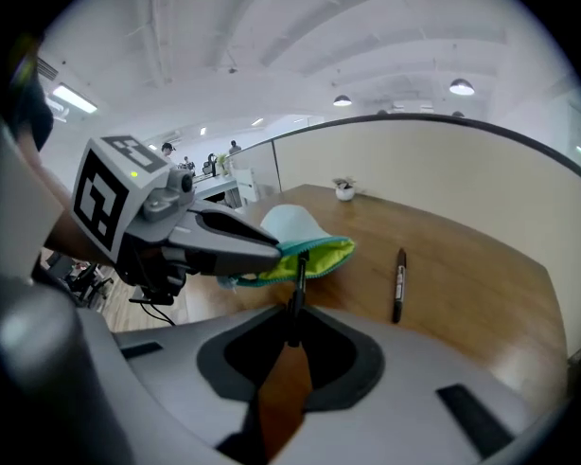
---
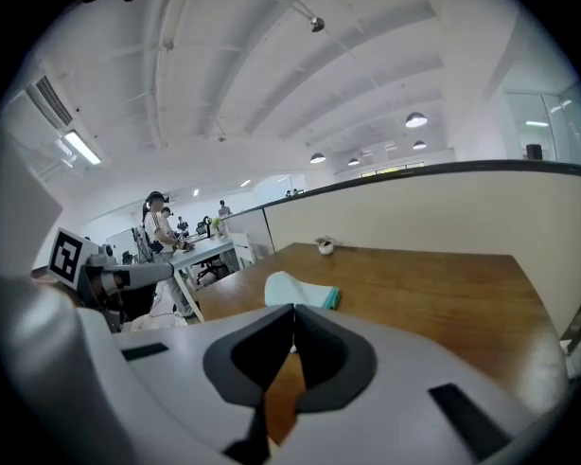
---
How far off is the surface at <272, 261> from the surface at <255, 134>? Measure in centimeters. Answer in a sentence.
From the surface at <255, 134> to the surface at <272, 261> it is 464.1 cm.
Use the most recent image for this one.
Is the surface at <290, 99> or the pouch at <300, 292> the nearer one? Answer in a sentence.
Weighing the surface at <290, 99> against the pouch at <300, 292> for camera distance, the nearer is the pouch at <300, 292>.
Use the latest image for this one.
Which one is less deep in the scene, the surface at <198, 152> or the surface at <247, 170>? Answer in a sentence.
From the camera's viewpoint, the closer of the surface at <198, 152> and the surface at <247, 170> is the surface at <198, 152>.
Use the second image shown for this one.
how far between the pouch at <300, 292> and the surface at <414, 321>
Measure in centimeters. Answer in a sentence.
distance from the pouch at <300, 292> to the surface at <414, 321> is roughly 25.9 cm
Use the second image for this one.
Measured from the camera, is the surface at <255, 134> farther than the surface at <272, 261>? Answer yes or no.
yes
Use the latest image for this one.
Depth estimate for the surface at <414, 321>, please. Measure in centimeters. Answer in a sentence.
The surface at <414, 321> appears at a camera distance of 18.5 cm.
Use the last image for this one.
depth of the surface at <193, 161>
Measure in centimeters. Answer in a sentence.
The camera depth at the surface at <193, 161> is 320.4 cm.
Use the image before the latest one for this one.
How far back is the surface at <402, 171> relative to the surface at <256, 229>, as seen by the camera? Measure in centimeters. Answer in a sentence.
The offset in depth of the surface at <402, 171> relative to the surface at <256, 229> is 18.0 cm.
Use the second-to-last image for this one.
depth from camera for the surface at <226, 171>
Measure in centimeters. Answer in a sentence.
The picture puts the surface at <226, 171> at a depth of 181.0 cm.
